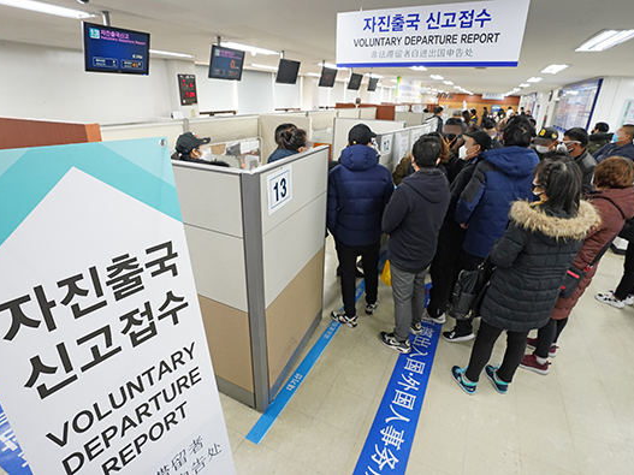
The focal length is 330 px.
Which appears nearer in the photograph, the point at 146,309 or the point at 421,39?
the point at 146,309

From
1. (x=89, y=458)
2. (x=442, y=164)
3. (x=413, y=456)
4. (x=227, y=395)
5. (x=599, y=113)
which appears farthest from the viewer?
(x=599, y=113)

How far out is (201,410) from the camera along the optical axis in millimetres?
1011

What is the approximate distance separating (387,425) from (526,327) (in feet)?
3.44

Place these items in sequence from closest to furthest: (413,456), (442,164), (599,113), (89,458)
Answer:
(89,458) < (413,456) < (442,164) < (599,113)

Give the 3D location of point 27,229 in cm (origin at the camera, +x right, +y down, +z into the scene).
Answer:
(-54, -2, 63)

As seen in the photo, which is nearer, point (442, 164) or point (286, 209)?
point (286, 209)

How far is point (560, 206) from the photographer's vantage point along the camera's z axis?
1.61m

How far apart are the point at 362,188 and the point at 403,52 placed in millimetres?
1256

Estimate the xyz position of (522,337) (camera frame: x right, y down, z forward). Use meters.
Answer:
(1.32, 0.64, 2.05)

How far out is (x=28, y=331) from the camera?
0.64 m

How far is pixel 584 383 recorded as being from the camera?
238cm

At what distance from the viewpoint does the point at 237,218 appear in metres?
1.67

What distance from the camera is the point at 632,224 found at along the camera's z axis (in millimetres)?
2930

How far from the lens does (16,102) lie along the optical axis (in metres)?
6.38

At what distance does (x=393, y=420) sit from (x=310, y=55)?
790 centimetres

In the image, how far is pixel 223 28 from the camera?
4894 millimetres

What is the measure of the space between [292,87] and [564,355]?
13.8 meters

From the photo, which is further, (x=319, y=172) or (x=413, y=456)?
(x=319, y=172)

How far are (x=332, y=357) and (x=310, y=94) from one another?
14192 mm

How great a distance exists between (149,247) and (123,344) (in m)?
0.24

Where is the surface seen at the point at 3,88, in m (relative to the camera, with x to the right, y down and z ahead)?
(-5.67, -2.70, 6.18)

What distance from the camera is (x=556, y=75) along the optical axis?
8599 mm
